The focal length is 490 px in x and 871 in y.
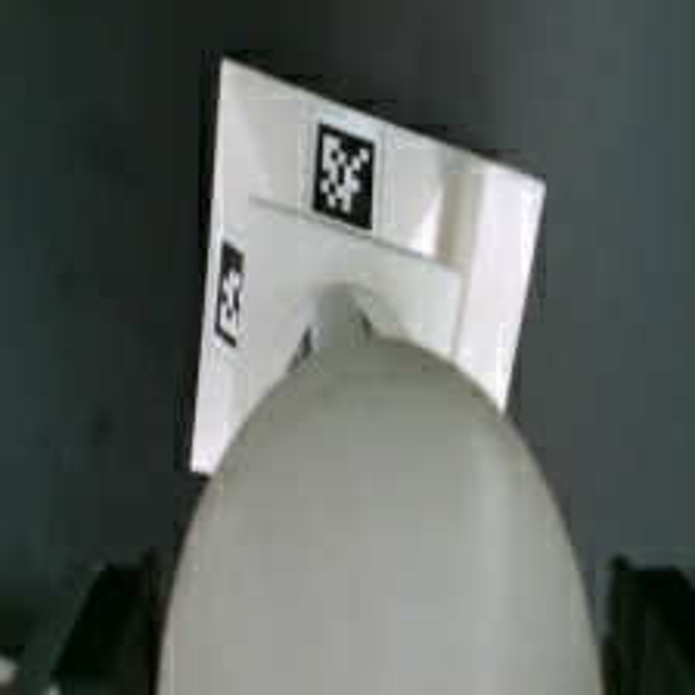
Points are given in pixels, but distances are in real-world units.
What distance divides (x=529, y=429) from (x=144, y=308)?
159 mm

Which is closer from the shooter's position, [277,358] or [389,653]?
[389,653]

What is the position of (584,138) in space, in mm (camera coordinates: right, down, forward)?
(91, -45, 193)

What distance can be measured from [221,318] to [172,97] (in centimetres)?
4.6

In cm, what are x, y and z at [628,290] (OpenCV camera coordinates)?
(11.6, -1.2, 20.7)

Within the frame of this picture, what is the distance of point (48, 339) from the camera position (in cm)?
17.9

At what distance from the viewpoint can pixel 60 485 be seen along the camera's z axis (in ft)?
0.620

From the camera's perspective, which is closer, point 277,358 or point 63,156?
point 277,358

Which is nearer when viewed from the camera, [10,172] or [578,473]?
[10,172]

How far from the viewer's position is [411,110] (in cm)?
18.3

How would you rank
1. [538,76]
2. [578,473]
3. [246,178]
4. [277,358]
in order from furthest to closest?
[578,473] > [538,76] > [246,178] > [277,358]

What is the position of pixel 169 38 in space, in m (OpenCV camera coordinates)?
(-0.063, -0.058, 0.168)

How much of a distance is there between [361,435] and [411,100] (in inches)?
5.18

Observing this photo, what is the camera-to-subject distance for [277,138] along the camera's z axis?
163 millimetres

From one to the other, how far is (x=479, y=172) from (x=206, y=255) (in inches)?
3.91

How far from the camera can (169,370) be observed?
0.187 meters

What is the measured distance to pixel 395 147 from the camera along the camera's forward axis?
173mm

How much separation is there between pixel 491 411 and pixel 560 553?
1.5cm

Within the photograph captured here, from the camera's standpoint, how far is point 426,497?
65 mm

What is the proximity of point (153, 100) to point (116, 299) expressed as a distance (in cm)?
4.3

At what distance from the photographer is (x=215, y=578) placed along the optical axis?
6.4 cm

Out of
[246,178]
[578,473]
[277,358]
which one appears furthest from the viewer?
[578,473]

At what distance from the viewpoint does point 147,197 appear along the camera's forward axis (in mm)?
176
